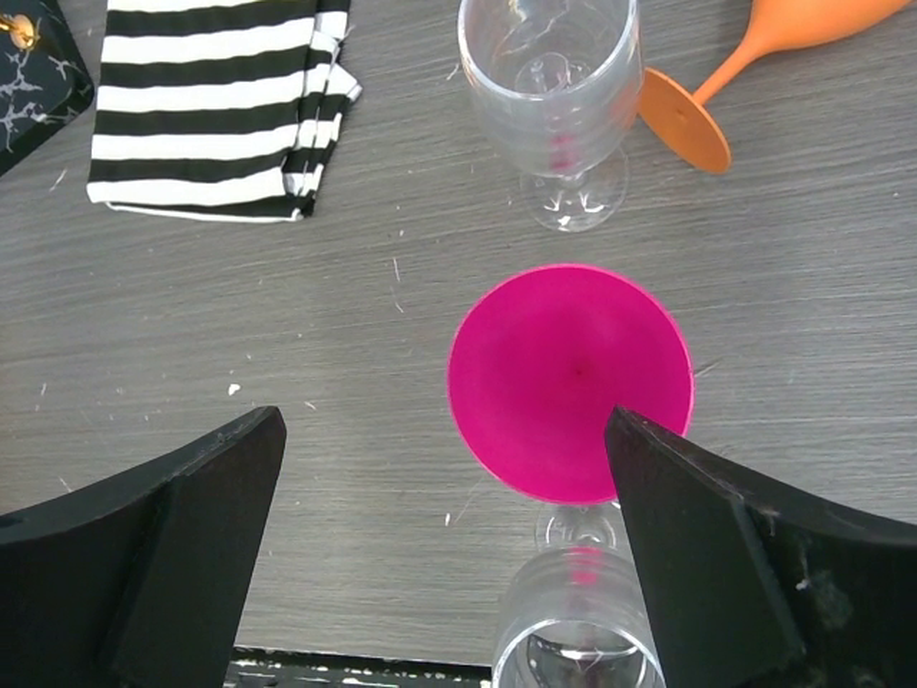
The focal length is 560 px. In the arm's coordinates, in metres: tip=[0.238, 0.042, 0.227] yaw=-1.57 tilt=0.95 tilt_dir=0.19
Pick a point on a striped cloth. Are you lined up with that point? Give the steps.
Striped cloth: pixel (224, 101)
Where the gripper would land if it went straight down: (490, 407)
Error right in the image ≈ -0.226 m
Error up in the image ≈ 0.216 m
Image right, in the arm's axes = (cos(yaw), sin(yaw)) = (cos(-1.57), sin(-1.57)) = (0.001, -1.000)
Image up, in the arm's axes = (-sin(yaw), cos(yaw)) = (1.000, 0.001)
Move = error right * image right + error up * image up = -0.226 * (0.001, -1.000) + 0.216 * (1.000, 0.001) = (0.216, 0.226) m
Target = tip + move = (0.238, 0.042) + (0.216, 0.226) = (0.454, 0.268) m
Distance to move = sqrt(0.216^2 + 0.226^2) = 0.313 m
Lined up (within 0.02 m)? 0.313 >= 0.02, so no
